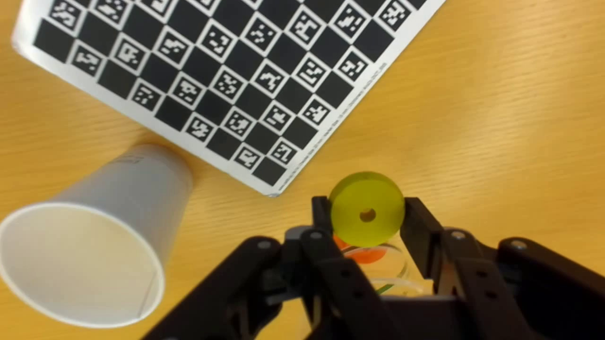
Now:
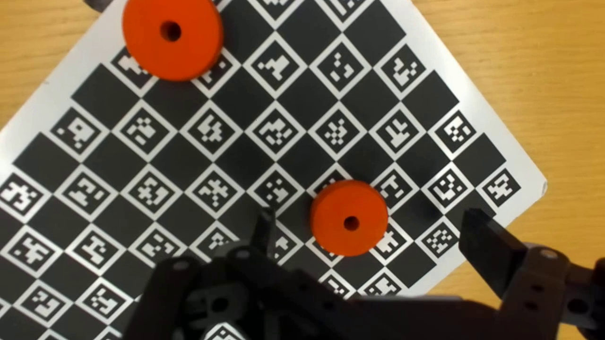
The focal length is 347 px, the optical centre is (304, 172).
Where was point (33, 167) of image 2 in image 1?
out of view
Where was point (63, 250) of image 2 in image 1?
out of view
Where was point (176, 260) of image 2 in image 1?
on the gripper
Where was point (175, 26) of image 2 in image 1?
out of view
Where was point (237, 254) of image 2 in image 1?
on the gripper
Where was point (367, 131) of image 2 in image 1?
out of view
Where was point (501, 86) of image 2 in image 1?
out of view
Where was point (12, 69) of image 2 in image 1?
out of view
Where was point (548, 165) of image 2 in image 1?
out of view
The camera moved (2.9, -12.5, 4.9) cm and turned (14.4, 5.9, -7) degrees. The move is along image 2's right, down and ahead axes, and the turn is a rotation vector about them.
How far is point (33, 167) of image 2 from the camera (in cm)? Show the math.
Match in image 1: out of view, so can't triangulate
Estimated depth ≈ 15.0 cm
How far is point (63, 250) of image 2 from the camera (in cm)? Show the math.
Match in image 1: out of view, so can't triangulate
Estimated depth ≈ 16.2 cm
